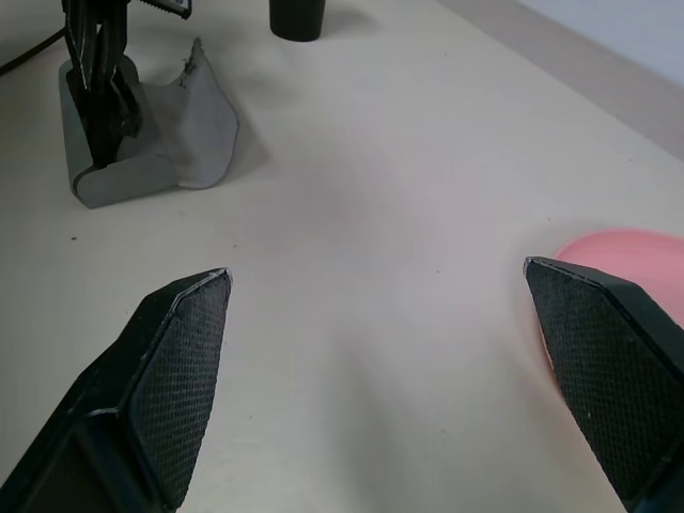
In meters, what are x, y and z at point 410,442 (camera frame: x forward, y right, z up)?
(0.197, 0.034, -0.088)

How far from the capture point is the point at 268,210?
290 mm

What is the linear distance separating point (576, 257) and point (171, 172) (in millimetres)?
274

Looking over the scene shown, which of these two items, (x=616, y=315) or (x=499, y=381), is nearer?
(x=616, y=315)

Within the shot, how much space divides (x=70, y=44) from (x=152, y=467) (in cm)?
29.3

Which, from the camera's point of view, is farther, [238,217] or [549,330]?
[238,217]

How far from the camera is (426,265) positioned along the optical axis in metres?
0.275

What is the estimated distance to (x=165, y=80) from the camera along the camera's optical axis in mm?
377

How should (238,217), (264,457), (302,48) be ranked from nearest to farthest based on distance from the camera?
(264,457) → (238,217) → (302,48)

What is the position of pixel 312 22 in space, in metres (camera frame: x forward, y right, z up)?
(0.480, -0.028, 0.264)

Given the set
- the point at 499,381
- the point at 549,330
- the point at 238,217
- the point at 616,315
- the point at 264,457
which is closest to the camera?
the point at 616,315

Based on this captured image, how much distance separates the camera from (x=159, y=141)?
30.0 centimetres

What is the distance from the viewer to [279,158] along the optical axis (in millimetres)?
329

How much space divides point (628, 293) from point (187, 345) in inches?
3.07

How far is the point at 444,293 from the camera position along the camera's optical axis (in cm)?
26.1

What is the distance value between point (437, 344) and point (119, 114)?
10.23 inches

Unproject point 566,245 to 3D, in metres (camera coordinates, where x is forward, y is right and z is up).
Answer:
(0.277, 0.151, 0.006)

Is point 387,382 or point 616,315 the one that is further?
point 387,382

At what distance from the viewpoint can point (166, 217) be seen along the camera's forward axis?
0.272 metres

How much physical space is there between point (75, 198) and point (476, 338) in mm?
264

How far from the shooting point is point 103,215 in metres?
0.265

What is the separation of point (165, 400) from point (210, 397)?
0.020 metres

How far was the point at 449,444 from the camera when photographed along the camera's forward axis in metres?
0.198
